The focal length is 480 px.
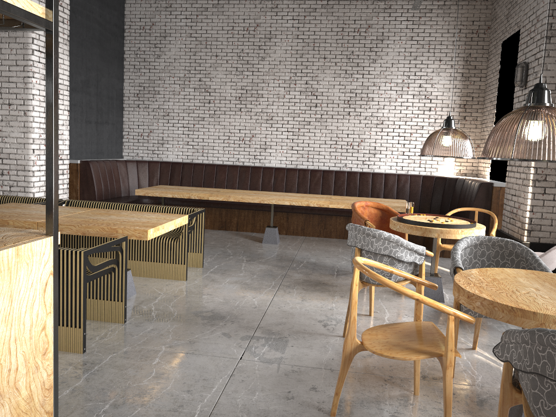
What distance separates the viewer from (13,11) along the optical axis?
1.82 metres

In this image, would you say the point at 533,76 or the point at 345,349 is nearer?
the point at 345,349

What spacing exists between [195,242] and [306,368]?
2865 mm

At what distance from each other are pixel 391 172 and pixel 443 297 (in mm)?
4052

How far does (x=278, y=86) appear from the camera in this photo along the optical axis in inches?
358

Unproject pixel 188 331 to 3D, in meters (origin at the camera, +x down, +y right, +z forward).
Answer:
(1.06, -0.71, 3.83)

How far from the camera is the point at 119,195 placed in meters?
8.54

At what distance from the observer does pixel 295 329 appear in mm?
3983

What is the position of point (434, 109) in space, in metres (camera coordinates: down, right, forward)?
(-1.61, 2.82, 8.71)

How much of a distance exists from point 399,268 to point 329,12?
21.1 ft

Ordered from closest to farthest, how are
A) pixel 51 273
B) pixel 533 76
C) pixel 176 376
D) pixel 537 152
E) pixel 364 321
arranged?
pixel 51 273 < pixel 176 376 < pixel 364 321 < pixel 533 76 < pixel 537 152

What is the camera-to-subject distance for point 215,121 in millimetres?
9336

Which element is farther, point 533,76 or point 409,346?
point 533,76

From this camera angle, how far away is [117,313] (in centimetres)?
392

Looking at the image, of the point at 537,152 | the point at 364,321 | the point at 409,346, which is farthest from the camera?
the point at 537,152

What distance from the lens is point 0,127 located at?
6.12 m

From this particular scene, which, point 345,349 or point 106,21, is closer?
point 345,349

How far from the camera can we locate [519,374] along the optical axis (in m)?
2.07

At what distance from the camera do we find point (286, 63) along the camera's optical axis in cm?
903

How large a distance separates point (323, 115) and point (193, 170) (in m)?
2.65

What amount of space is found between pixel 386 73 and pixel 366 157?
156 centimetres

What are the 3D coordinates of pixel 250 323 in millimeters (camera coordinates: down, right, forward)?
(1055, -236, 4057)

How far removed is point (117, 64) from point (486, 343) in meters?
8.07
